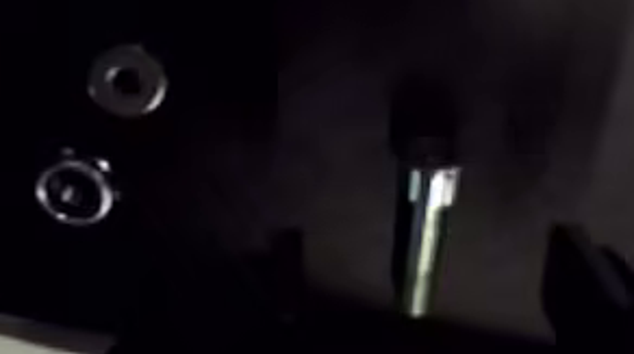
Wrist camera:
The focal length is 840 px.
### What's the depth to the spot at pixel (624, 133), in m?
0.192

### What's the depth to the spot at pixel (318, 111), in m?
0.188

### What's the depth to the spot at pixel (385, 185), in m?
0.199

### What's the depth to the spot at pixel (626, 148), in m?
0.195

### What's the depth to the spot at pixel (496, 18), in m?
0.176

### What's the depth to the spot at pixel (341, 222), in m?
0.204

